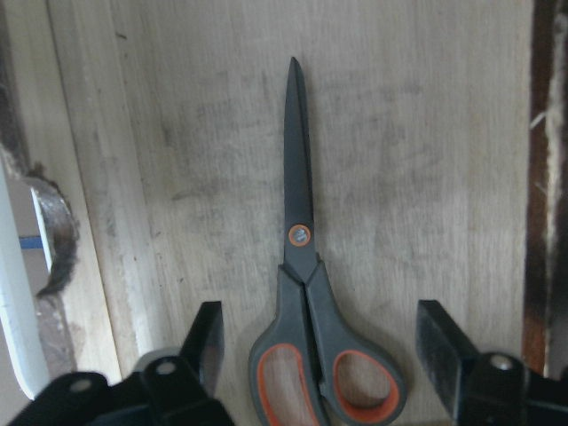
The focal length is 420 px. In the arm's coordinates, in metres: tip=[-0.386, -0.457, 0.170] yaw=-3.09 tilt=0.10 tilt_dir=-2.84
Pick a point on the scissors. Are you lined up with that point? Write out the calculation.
Scissors: at (308, 326)
Spot straight below the gripper: (309, 278)
Offset right in the image ≈ 0.000 m
Offset up in the image ≈ -0.025 m
Image right, in the arm's axes = (cos(yaw), sin(yaw)) = (cos(-3.09), sin(-3.09)) = (-0.999, -0.052)
Image up, in the arm's axes = (-sin(yaw), cos(yaw)) = (0.052, -0.999)
Move = offset right · image right + offset up · image up = 0.000 · (-0.999, -0.052) + (-0.025) · (0.052, -0.999) = (-0.001, 0.025) m
New position = tip + move = (-0.386, -0.457) + (-0.001, 0.025) = (-0.387, -0.432) m
Length of the move = √((-0.001)² + 0.025²) = 0.025 m
Lined up (within 0.02 m)? 0.025 ≥ 0.02, so no
